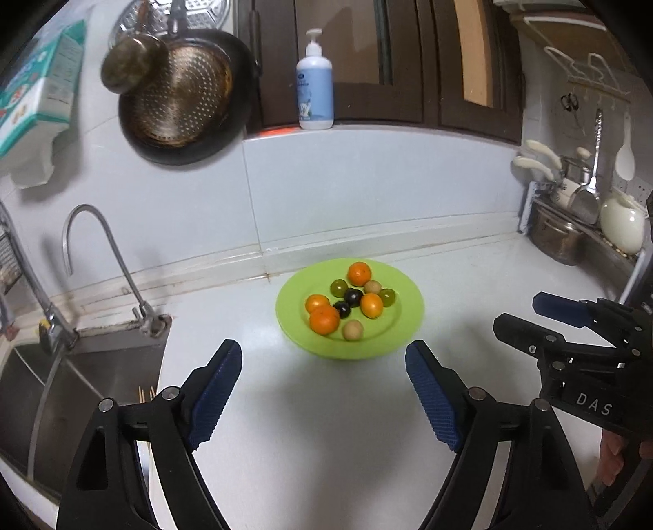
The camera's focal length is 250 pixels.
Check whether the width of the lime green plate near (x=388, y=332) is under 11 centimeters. No.
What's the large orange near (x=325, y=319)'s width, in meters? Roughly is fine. 0.04
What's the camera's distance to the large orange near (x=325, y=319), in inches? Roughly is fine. 12
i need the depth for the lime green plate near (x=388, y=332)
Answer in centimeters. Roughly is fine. 32
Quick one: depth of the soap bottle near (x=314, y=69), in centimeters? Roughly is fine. 29
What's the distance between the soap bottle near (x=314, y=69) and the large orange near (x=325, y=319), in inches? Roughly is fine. 15
